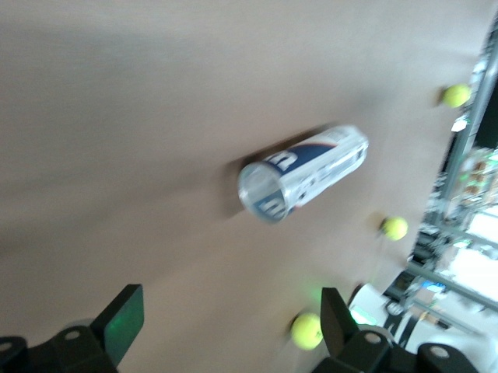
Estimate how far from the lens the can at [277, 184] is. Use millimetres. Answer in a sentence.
The range from the camera to the can at [277, 184] is 340mm.
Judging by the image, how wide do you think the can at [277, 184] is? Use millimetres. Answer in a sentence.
A grasp on the can at [277, 184] requires a jaw opening of about 69mm.
